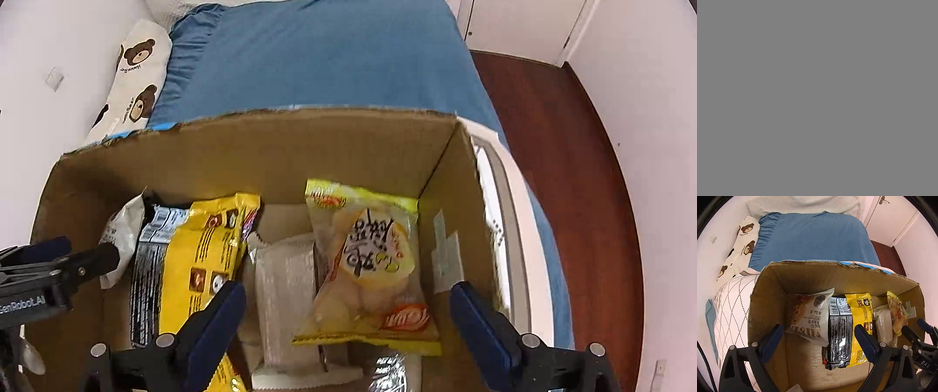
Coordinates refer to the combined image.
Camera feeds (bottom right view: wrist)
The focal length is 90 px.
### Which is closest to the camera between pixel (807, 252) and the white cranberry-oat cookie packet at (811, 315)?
Pretty sure it's the white cranberry-oat cookie packet at (811, 315).

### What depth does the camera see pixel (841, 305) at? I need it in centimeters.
16.0 cm, roughly.

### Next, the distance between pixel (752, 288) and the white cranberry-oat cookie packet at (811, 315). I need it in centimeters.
Around 15.8 cm.

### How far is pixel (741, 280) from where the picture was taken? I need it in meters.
I'd estimate 0.193 m.

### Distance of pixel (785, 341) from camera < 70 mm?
no

